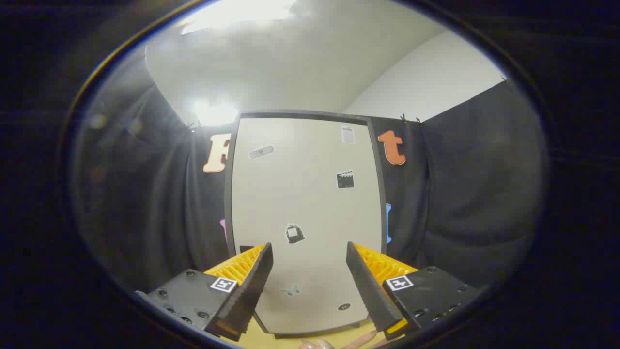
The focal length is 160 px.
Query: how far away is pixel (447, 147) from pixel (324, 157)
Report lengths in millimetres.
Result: about 887 mm
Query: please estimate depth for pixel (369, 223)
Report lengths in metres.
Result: about 0.324 m
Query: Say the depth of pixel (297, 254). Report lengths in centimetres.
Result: about 28.0 cm
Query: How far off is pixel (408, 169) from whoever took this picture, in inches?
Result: about 33.0 in
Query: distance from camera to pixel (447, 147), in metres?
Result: about 0.691 m
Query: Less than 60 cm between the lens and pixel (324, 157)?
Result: yes
